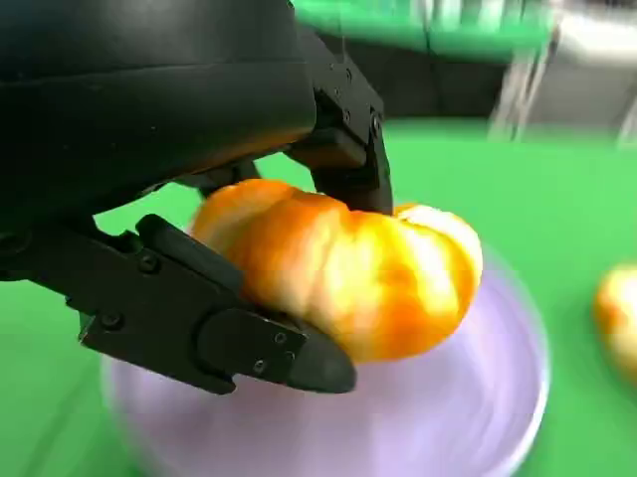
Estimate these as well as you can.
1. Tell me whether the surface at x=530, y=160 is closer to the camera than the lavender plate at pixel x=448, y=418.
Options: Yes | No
No
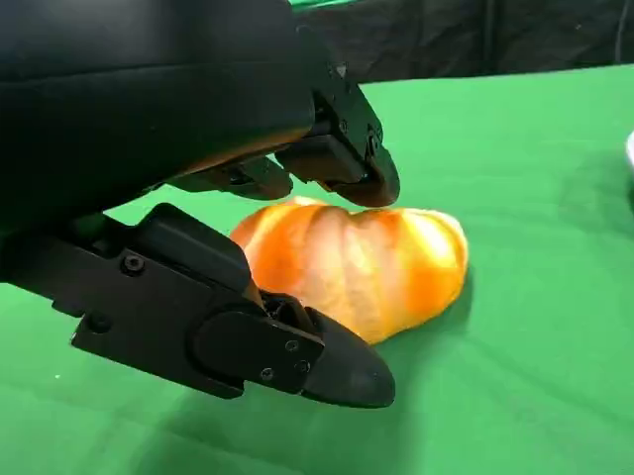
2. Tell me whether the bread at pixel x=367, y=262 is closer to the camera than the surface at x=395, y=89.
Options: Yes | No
Yes
